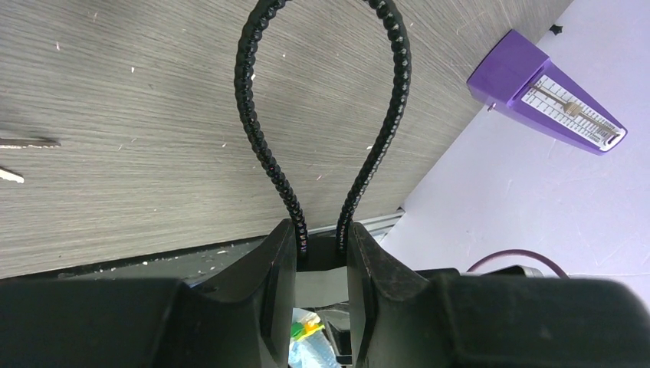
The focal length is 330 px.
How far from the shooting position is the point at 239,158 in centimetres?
29.6

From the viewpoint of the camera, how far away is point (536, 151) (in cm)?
61.5

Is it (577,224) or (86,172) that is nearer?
(86,172)

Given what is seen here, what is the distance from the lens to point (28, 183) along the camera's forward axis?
194 millimetres

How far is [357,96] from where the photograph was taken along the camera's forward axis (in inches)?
13.61

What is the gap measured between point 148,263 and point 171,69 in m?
0.199

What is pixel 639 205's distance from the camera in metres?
0.535

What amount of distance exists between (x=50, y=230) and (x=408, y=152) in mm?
463

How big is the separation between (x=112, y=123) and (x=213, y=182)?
10.5 cm

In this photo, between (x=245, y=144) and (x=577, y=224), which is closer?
(x=245, y=144)

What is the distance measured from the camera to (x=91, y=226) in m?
0.244

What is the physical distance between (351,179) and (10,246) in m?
0.361

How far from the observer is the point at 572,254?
0.590m

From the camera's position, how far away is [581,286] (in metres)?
0.034

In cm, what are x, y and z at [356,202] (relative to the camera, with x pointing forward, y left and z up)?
(13.4, -1.2, -0.7)

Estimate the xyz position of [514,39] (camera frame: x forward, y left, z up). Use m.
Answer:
(0.467, -0.270, 0.207)

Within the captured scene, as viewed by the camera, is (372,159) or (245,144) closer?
(372,159)

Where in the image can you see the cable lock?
[244,77]
